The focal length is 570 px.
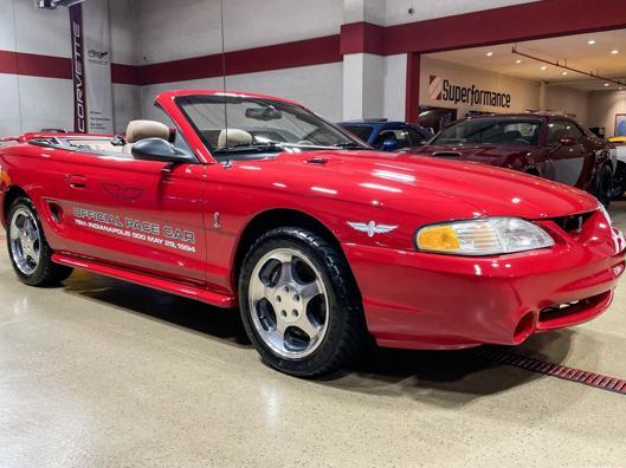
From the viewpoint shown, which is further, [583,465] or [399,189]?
[399,189]

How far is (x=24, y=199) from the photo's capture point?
3736 millimetres

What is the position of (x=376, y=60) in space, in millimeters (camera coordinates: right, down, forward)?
(1309, -3550, 11570)

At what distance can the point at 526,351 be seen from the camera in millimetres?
2694

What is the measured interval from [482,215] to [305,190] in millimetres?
681

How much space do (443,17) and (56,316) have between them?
964 centimetres

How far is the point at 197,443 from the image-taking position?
1.87 m

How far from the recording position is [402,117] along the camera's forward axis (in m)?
11.7

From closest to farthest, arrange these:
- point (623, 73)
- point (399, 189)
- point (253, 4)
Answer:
point (399, 189) → point (253, 4) → point (623, 73)

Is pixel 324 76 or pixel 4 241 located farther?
pixel 324 76

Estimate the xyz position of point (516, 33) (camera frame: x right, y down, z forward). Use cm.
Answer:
(355, -350, 986)

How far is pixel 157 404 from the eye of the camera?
2.15 meters

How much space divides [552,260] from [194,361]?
5.16 ft

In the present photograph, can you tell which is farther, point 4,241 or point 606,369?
point 4,241

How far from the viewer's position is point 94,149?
3379 mm

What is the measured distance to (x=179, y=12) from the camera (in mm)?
15868

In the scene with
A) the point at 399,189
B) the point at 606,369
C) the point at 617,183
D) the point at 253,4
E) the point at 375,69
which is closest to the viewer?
the point at 399,189

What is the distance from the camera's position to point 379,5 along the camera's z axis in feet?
37.6

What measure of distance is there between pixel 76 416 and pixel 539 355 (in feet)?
6.57

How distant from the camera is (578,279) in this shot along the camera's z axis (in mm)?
2085

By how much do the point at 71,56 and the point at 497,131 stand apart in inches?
529

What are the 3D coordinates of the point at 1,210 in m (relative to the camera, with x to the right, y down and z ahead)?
(-2.16, -0.16, 3.94)

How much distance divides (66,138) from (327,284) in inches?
113
